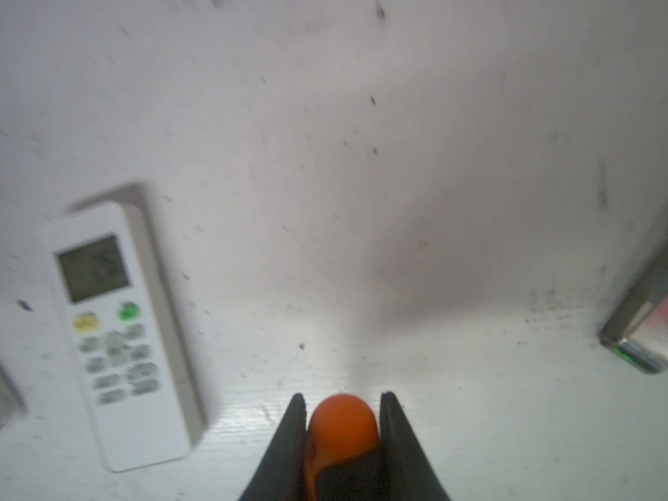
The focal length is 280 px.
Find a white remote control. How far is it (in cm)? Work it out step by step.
Pixel: (137, 390)
Opposite edges: (85, 210), (158, 462)
Apparent span = √((158 − 85)² + (462 − 210)²) = 262 px
Physical span ≈ 12.8 cm
Depth = focal length × physical span ÷ apparent span = 280 × 12.8 ÷ 262 = 13.7 cm
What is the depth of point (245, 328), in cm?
15.3
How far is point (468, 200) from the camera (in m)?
0.14
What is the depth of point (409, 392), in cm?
14.4
